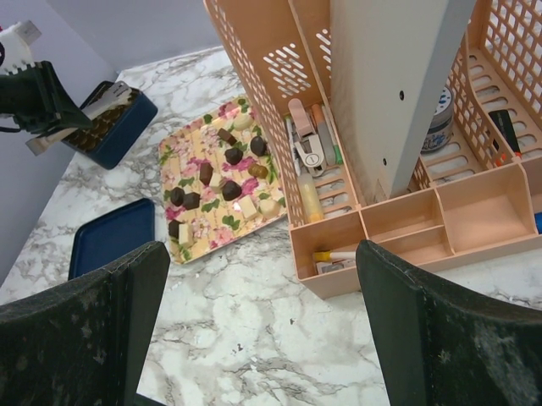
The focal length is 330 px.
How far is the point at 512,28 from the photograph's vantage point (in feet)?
1.355

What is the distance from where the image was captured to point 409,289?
0.090 m

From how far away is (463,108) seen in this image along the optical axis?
418 mm

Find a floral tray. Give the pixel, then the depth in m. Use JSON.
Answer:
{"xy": [212, 233], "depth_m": 0.536}

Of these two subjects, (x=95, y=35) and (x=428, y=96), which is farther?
(x=95, y=35)

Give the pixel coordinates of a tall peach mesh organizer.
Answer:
[381,237]

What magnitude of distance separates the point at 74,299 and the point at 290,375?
0.369 metres

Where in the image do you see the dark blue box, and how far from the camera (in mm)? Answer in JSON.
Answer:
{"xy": [118, 128], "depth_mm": 700}

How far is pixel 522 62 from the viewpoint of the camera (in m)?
0.410

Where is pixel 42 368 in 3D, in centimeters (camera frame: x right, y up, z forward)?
(-4.9, -3.5, 7.0)

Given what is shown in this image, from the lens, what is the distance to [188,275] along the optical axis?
1.707 feet

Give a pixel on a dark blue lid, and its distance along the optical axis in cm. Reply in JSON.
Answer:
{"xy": [114, 237], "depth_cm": 62.3}

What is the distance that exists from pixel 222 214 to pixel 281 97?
0.213 m

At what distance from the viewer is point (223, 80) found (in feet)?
2.368

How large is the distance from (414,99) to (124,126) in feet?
2.061

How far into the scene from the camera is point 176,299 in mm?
509

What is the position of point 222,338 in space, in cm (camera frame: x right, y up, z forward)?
(-7.0, -18.2, 45.1)

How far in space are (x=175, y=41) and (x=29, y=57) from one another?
15.84 inches

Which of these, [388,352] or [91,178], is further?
[91,178]

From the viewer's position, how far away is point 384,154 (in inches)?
13.69

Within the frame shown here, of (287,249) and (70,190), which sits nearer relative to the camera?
(287,249)
